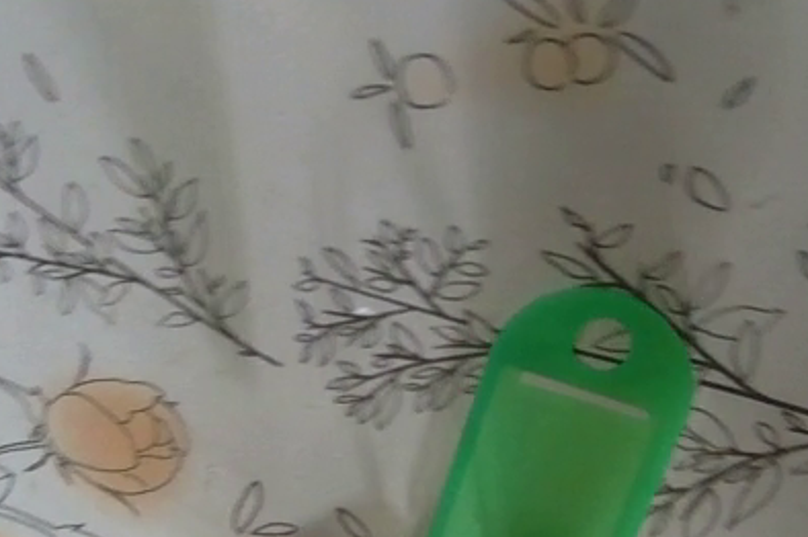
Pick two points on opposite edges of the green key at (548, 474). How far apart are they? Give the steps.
True size ~ 2.2 cm
Opposite edges: (459, 443), (647, 508)
Size in pixels = sqrt((647 - 459)**2 + (508 - 443)**2) = 199 px
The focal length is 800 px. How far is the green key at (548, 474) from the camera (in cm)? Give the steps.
Distance from the camera = focal length * true size / size in pixels = 800 * 2.2 / 199 = 8.8 cm
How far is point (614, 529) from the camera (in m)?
0.09
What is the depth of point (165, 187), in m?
0.09
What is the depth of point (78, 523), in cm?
10.5
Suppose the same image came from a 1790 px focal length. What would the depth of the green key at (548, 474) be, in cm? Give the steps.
Distance from the camera = focal length * true size / size in pixels = 1790 * 2.2 / 199 = 19.8 cm
